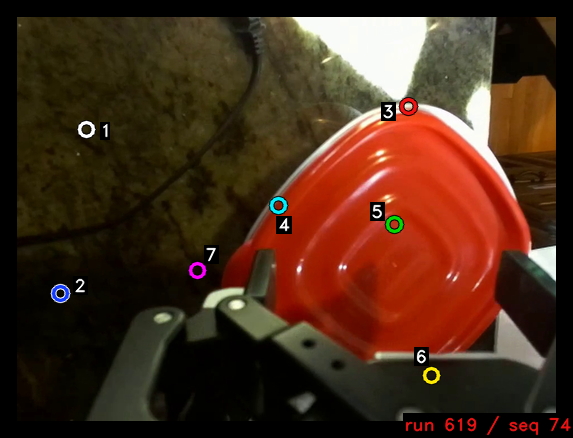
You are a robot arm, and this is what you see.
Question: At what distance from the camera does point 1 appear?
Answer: 0.26 m

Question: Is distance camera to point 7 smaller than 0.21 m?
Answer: No

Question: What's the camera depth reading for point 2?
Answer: 0.29 m

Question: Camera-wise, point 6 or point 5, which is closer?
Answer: Point 6

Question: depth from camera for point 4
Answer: 0.21 m

